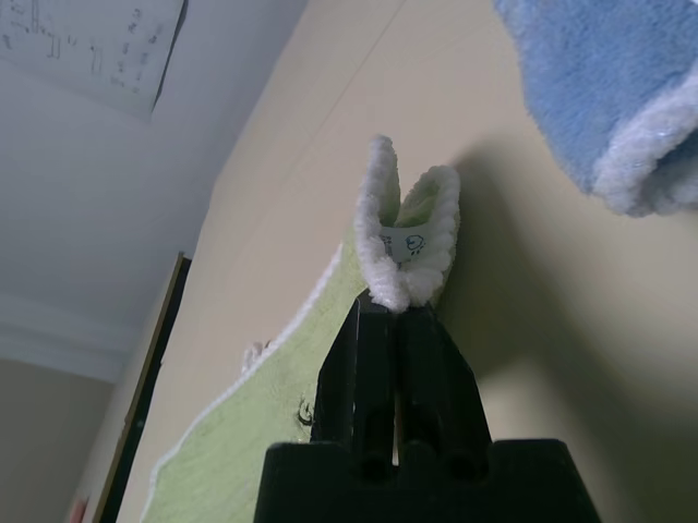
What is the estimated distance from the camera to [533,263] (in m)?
0.137

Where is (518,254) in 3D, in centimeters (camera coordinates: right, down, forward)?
(5.8, -0.5, 14.4)

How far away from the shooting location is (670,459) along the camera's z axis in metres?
0.088

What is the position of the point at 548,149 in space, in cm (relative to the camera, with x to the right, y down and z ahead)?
(7.1, -4.2, 14.9)

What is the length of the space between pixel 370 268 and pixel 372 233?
0.055ft

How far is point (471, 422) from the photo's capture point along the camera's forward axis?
77 millimetres

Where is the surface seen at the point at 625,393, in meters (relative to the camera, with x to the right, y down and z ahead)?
(0.066, 0.029, 0.100)

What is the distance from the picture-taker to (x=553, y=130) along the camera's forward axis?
0.092 meters

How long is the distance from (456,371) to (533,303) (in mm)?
57

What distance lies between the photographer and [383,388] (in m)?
0.084

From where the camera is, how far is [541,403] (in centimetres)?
11.7

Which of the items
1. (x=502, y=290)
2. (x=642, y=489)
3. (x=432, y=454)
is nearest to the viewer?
(x=432, y=454)

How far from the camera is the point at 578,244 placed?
125 millimetres

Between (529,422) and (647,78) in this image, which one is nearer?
(647,78)

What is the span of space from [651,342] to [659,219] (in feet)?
0.104

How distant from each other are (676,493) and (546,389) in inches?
1.39

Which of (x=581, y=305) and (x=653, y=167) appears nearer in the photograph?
(x=653, y=167)

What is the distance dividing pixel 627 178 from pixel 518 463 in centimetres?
5.7

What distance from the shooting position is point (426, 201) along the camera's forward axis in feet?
0.535

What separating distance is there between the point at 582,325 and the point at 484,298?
39 millimetres

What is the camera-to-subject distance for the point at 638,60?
75mm

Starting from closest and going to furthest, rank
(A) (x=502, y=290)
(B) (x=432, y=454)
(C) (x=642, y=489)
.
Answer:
1. (B) (x=432, y=454)
2. (C) (x=642, y=489)
3. (A) (x=502, y=290)

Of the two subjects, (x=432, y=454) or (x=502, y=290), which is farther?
(x=502, y=290)
